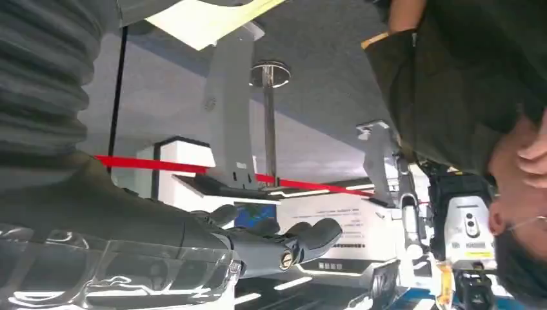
> Which would the camera see as farther away: the spot at pixel 288,51 or the spot at pixel 204,14?
spot at pixel 288,51
> How far does the camera sit from the spot at pixel 182,33? Measure in cm. Number only.
61
> How far does the camera sit from the spot at pixel 246,59? Measure in cm. Number only.
164
> Distance from the spot at pixel 345,216 to the spot at pixel 246,59? Measure in cm. Number only.
651
